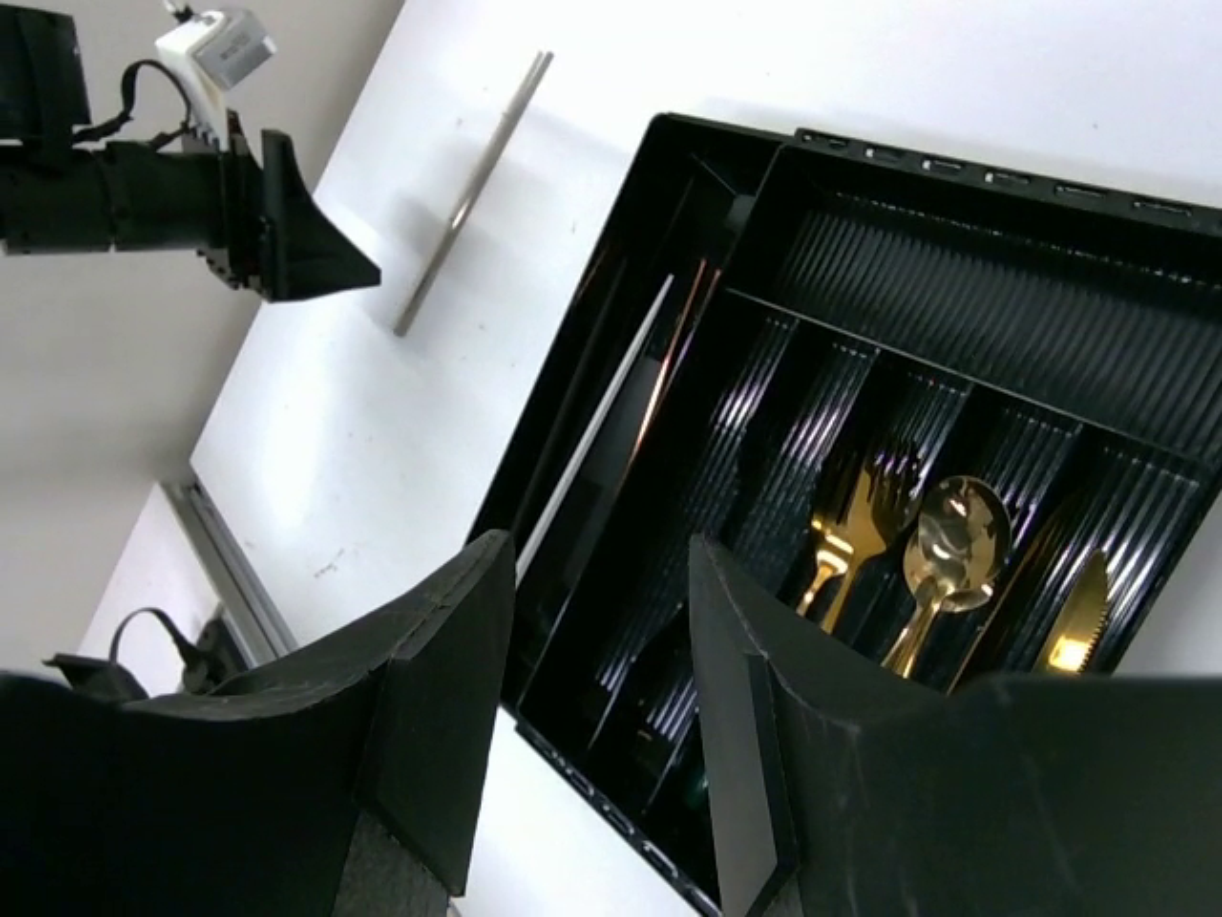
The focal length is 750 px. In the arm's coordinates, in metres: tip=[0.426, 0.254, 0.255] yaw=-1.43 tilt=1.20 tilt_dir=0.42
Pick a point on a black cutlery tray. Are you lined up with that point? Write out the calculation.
Black cutlery tray: pixel (1012, 329)
Spot straight below the gripper: (903, 598)
Error right in the image ≈ 0.054 m
Error up in the image ≈ 0.113 m
Image right, in the arm's axes = (cos(yaw), sin(yaw)) = (cos(-1.43), sin(-1.43)) = (0.140, -0.990)
Image up, in the arm's axes = (-sin(yaw), cos(yaw)) = (0.990, 0.140)
Move = error right · image right + error up · image up = 0.054 · (0.140, -0.990) + 0.113 · (0.990, 0.140) = (0.119, -0.038) m
Target = tip + move = (0.426, 0.254) + (0.119, -0.038) = (0.545, 0.216) m
Length of the move = √(0.119² + (-0.038)²) = 0.125 m
Lined up (within 0.02 m)? 0.125 ≥ 0.02, so no
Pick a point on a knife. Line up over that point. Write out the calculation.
Knife: pixel (1066, 650)
Spot straight below the gripper: (903, 598)
Error right in the image ≈ 0.061 m
Error up in the image ≈ -0.022 m
Image right, in the arm's axes = (cos(yaw), sin(yaw)) = (cos(-1.43), sin(-1.43)) = (0.140, -0.990)
Image up, in the arm's axes = (-sin(yaw), cos(yaw)) = (0.990, 0.140)
Move = error right · image right + error up · image up = 0.061 · (0.140, -0.990) + (-0.022) · (0.990, 0.140) = (-0.013, -0.063) m
Target = tip + move = (0.426, 0.254) + (-0.013, -0.063) = (0.413, 0.191) m
Length of the move = √((-0.013)² + (-0.063)²) = 0.064 m
Lined up before moving (within 0.02 m)? 0.064 ≥ 0.02, so no
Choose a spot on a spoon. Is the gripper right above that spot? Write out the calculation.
Spoon: pixel (957, 553)
Spot straight below the gripper: (903, 598)
Error right in the image ≈ 0.028 m
Error up in the image ≈ 0.015 m
Image right, in the arm's axes = (cos(yaw), sin(yaw)) = (cos(-1.43), sin(-1.43)) = (0.140, -0.990)
Image up, in the arm's axes = (-sin(yaw), cos(yaw)) = (0.990, 0.140)
Move = error right · image right + error up · image up = 0.028 · (0.140, -0.990) + 0.015 · (0.990, 0.140) = (0.019, -0.026) m
Target = tip + move = (0.426, 0.254) + (0.019, -0.026) = (0.445, 0.228) m
Length of the move = √(0.019² + (-0.026)²) = 0.032 m
Lined up (within 0.02 m)? 0.032 ≥ 0.02, so no
